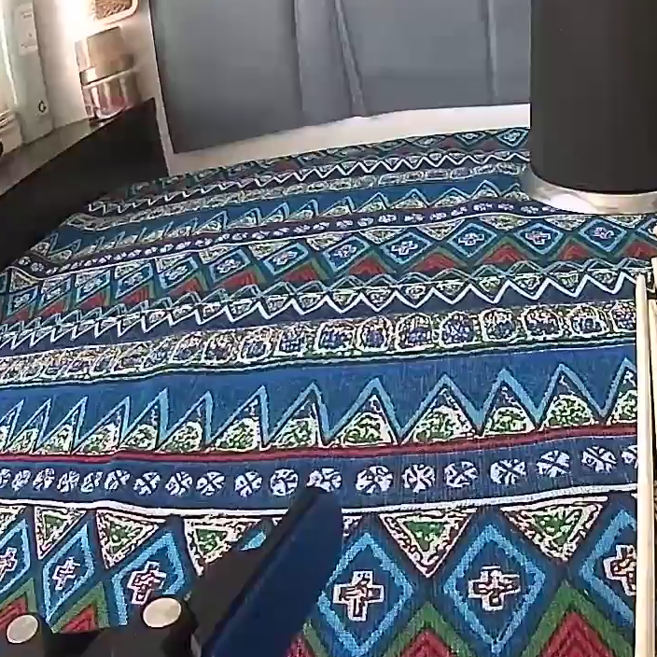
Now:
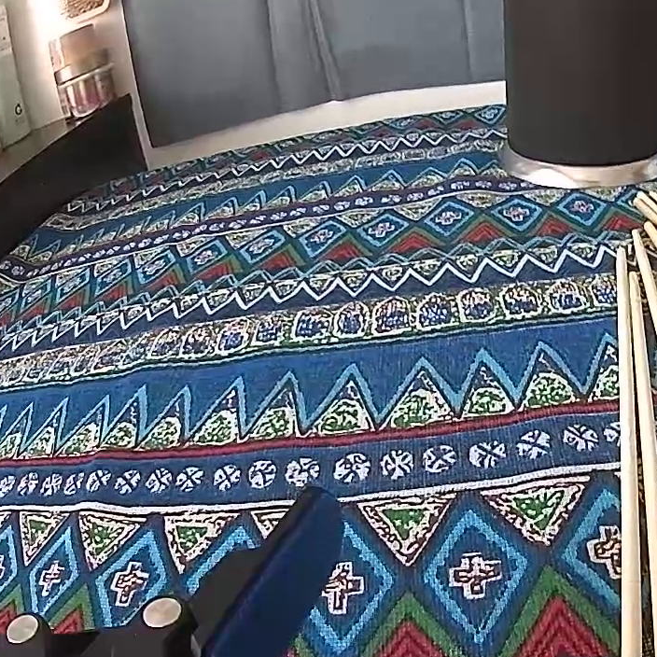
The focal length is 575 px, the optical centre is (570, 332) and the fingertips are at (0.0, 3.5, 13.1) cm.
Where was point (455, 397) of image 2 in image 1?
[477, 415]
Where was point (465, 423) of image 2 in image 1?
[486, 440]
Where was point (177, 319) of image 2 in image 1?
[199, 325]
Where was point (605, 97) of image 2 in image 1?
[627, 124]
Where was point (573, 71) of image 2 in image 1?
[599, 99]
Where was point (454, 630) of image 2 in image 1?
[472, 640]
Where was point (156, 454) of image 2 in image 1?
[176, 456]
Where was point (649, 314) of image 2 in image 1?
out of view
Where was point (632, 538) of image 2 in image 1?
[647, 555]
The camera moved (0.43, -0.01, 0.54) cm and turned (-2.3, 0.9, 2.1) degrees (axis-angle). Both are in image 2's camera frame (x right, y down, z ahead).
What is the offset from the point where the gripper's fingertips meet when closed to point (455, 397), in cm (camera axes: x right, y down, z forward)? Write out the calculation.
In image 1: (477, 415)
Lens distortion: small
Without the rotation = (477, 415) rotated by (2.3, -0.9, -2.1) degrees = (471, 395)
Parallax in x = 471 - 455 = 16 px
Pixels from centre = 471 - 570 = -99 px
Depth = (focal length * move right - pixels from centre * move ahead) / parallax = (575 * 0.43 - (-99) * 0.54) / 16 = (247.25 - (-53.46)) / 16 = 300.71 / 16 = 18.8 cm
Right of the camera = (x - centre x) * depth / focal length = (455 - 570) * 18.8 / 575 = -3.8 cm
Down from the camera = (y - centre y) * depth / focal length = (397 - 332) * 18.8 / 575 = 2.1 cm
Offset = (right, down, depth) - fingertips = (-3.8, 2.1, 18.8) - (0.0, 3.5, 13.1) = (-3.8, -1.4, 5.7) cm
Between the fingers? no
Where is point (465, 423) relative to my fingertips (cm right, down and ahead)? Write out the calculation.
In image 1: (486, 440)
Lens distortion: small
Without the rotation = (486, 440) rotated by (2.3, -0.9, -2.1) degrees = (481, 420)
Parallax in x = 481 - 465 = 16 px
Pixels from centre = 481 - 570 = -89 px
Depth = (focal length * move right - pixels from centre * move ahead) / parallax = (575 * 0.43 - (-89) * 0.54) / 16 = (247.25 - (-48.06)) / 16 = 295.31 / 16 = 18.5 cm
Right of the camera ~ -3.5 cm
Down from the camera ~ 3.0 cm
Offset = (right, down, depth) - fingertips = (-3.5, 3.0, 18.5) - (0.0, 3.5, 13.1) = (-3.5, -0.5, 5.4) cm
Between the fingers? no
